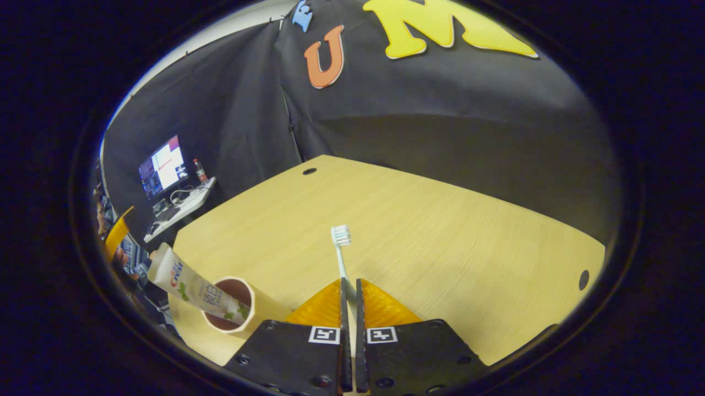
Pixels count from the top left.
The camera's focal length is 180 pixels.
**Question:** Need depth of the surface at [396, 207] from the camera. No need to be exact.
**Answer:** 13 inches

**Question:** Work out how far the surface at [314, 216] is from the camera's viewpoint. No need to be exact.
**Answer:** 15 inches

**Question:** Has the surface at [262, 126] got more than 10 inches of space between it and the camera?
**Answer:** yes

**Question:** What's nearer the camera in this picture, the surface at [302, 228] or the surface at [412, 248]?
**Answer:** the surface at [412, 248]

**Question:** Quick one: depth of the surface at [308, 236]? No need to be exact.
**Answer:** 13 inches

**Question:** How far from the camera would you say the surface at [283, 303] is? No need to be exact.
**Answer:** 8 inches

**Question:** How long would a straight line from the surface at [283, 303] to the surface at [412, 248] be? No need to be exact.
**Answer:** 8 inches

